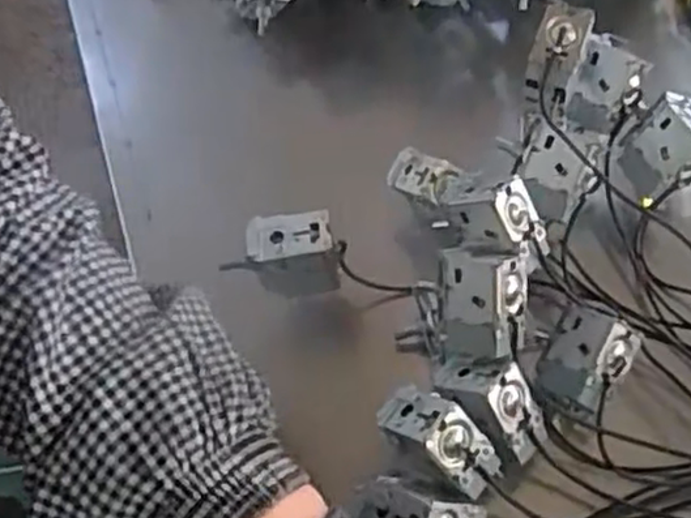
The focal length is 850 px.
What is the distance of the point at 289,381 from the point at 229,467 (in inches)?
8.40

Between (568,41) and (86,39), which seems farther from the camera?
(86,39)

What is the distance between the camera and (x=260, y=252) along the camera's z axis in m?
0.400

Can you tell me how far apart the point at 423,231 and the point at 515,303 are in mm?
123

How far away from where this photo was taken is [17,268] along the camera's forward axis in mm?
315

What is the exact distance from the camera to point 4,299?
0.311 m

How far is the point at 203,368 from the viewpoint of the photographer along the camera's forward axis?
314 mm

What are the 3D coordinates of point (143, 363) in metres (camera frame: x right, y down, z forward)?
(-0.068, 0.035, 0.304)

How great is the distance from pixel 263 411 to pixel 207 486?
41 mm

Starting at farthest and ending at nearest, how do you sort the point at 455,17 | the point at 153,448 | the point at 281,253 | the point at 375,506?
the point at 455,17 → the point at 281,253 → the point at 375,506 → the point at 153,448

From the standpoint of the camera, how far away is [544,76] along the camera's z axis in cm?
40.2

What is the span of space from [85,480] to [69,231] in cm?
9.1

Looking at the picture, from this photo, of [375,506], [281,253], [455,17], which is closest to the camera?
[375,506]

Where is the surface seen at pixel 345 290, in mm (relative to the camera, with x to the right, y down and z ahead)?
(1, 17, 474)

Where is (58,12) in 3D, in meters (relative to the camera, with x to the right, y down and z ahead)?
(-0.605, -0.528, 1.891)

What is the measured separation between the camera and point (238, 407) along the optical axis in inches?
12.31

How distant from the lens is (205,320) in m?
0.333

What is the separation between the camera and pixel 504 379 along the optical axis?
0.372 metres

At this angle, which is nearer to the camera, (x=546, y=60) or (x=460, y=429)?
(x=460, y=429)

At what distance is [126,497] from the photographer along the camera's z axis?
0.289 meters

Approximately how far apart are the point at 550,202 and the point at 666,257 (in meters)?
0.127

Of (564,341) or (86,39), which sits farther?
(86,39)

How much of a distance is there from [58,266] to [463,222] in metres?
0.175
